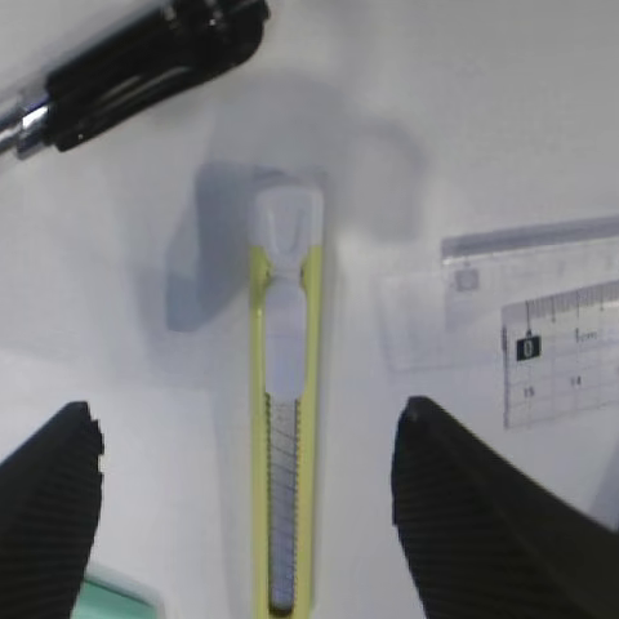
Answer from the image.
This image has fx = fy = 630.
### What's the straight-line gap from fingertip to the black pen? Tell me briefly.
About 7.0 centimetres.

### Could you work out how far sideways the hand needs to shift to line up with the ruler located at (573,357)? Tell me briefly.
6.7 centimetres to the right or so.

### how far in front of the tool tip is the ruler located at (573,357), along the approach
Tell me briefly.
Approximately 0.9 centimetres.

